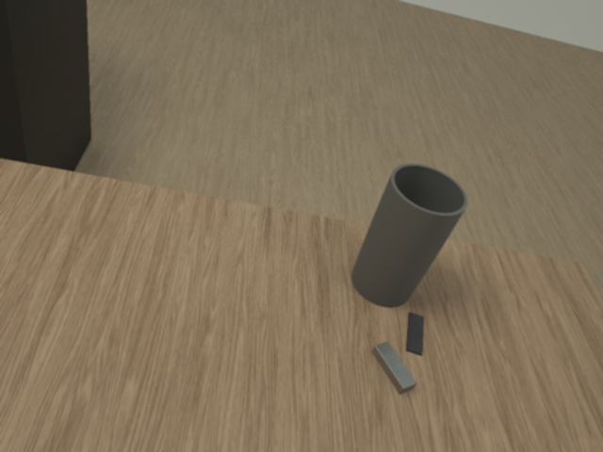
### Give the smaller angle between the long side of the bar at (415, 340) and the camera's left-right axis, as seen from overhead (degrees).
78

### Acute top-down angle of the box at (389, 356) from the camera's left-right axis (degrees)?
62

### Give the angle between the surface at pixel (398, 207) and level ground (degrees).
90

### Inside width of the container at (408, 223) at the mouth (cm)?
9

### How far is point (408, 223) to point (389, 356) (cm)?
17

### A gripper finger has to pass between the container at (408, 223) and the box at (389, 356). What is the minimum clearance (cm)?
7

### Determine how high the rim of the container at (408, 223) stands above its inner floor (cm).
18

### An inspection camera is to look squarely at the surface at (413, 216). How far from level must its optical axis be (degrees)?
0

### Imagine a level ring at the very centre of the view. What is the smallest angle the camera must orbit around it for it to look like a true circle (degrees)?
49

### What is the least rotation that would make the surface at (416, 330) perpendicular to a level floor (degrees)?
90

